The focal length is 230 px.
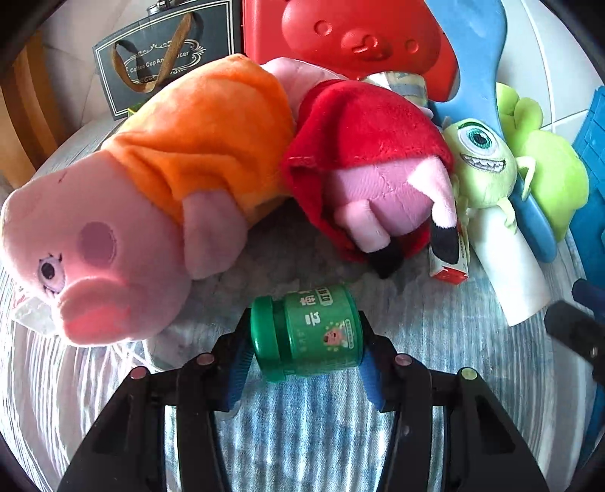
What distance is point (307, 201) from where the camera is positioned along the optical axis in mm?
100

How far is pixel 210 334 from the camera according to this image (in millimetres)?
116

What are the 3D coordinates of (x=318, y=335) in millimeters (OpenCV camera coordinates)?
(6, 30, 84)

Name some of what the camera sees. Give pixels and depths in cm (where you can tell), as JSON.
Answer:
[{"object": "small red-white box", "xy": [447, 268]}, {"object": "red bear-shaped case", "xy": [355, 34]}, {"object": "small green jar", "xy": [308, 333], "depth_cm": 8.4}, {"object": "dark gift bag", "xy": [163, 56]}, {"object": "white roll", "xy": [510, 265]}, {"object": "green one-eyed plush", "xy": [482, 162], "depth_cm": 9.9}]

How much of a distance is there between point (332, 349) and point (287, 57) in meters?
0.289

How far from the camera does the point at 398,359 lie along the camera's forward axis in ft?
0.250

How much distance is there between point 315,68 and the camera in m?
0.136

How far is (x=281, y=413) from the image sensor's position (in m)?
0.097

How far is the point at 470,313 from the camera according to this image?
12.8cm

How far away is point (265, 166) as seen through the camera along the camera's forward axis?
9.4 centimetres

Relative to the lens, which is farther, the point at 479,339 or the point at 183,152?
the point at 479,339

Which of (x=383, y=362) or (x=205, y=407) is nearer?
(x=205, y=407)

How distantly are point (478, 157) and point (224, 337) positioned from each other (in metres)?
0.169

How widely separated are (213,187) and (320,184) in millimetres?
46

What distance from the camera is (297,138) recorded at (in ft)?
0.297

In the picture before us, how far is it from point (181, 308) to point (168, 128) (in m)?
0.091

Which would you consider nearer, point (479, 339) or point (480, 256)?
point (479, 339)

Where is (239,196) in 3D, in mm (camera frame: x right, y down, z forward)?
(-26, -25, 94)
